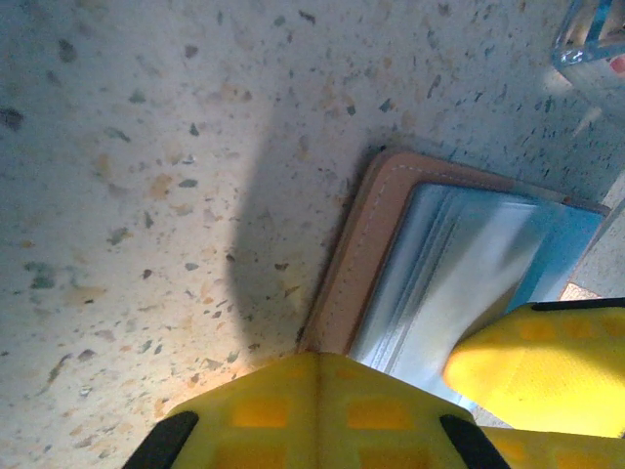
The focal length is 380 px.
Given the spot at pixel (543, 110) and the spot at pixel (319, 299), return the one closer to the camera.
The spot at pixel (319, 299)
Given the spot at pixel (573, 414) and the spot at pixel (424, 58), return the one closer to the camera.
The spot at pixel (424, 58)
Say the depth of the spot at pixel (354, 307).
About 3.5 in
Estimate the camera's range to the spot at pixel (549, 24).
About 3.7 in
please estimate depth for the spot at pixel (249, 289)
About 2.9 in
